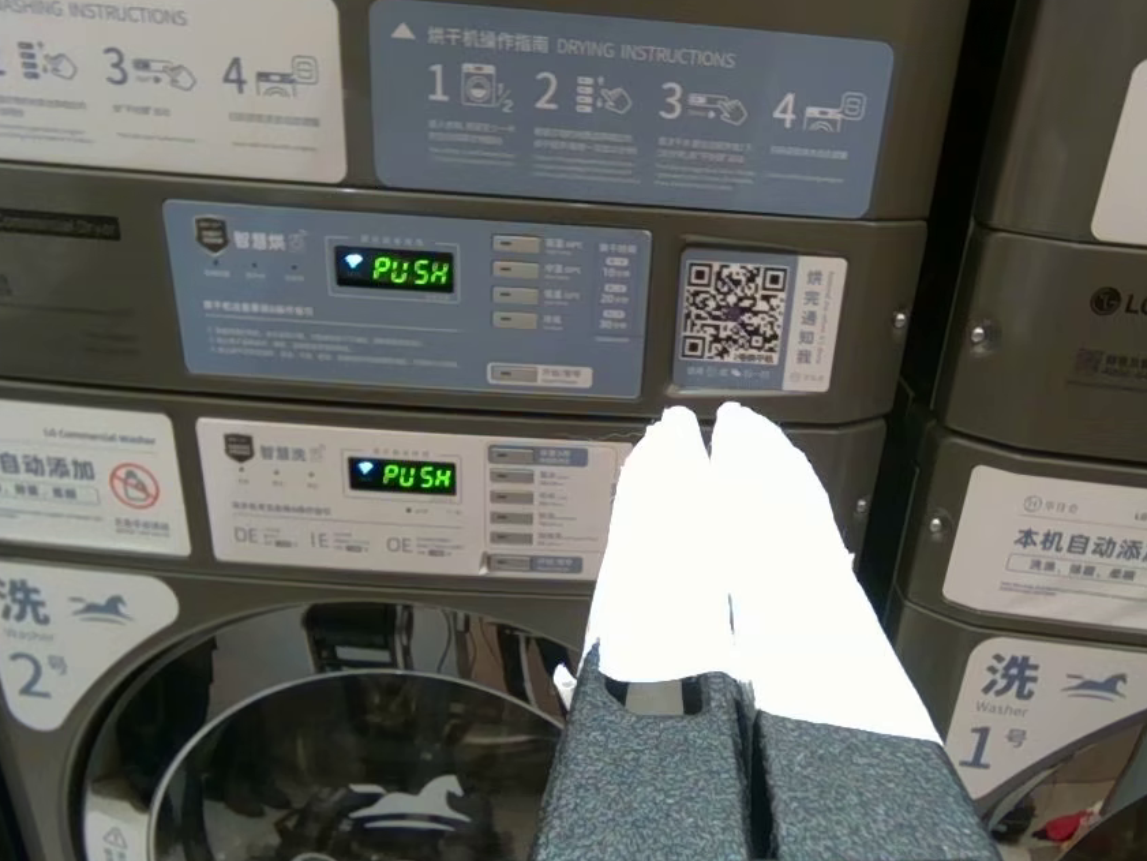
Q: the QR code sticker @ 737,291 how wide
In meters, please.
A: ~0.061 meters
